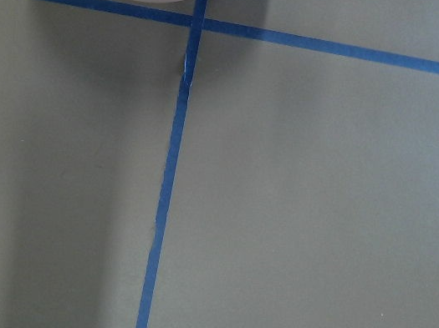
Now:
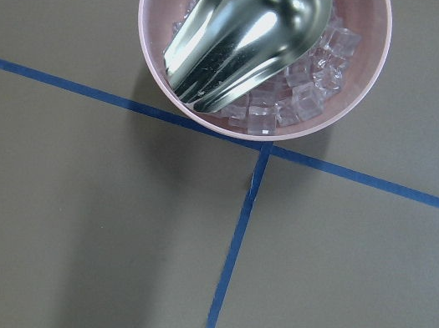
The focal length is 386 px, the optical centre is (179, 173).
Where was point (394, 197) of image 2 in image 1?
[346, 60]
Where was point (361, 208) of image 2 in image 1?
[310, 77]
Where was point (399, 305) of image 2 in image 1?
[360, 179]
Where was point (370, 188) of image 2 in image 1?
[319, 53]
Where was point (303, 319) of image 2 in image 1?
[258, 207]
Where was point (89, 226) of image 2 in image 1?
[9, 141]
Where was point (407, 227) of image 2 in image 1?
[363, 92]
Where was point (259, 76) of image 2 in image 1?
out of view
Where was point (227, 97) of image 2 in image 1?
out of view
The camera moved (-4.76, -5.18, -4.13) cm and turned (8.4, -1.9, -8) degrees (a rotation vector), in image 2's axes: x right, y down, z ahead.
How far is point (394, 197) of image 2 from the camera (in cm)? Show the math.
In image 1: (346, 60)
Lens distortion: small
Corrected for the turn = (346, 60) rotated by (-8.4, 1.9, 8) degrees = (367, 143)
Parallax in y = 143 - 197 = -54 px
Pixels from centre = 143 - 173 = -30 px
Depth = (focal length * move down - pixels from centre * move ahead) / parallax = (386 * (-5.18) - (-30) * (-4.13)) / (-54) = (-1999.48 - 123.9) / (-54) = -2123.38 / (-54) = 39.3 cm
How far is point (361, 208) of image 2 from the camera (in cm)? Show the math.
In image 1: (310, 77)
Lens distortion: small
Corrected for the turn = (310, 77) rotated by (-8.4, 1.9, 8) degrees = (330, 154)
Parallax in y = 154 - 208 = -54 px
Pixels from centre = 154 - 173 = -19 px
Depth = (focal length * move down - pixels from centre * move ahead) / parallax = (386 * (-5.18) - (-19) * (-4.13)) / (-54) = (-1999.48 - 78.47) / (-54) = -2077.95 / (-54) = 38.5 cm
